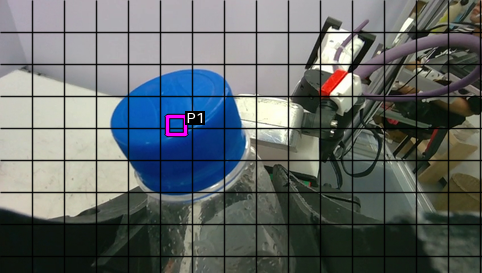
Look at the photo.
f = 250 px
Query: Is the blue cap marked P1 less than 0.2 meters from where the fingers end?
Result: Yes
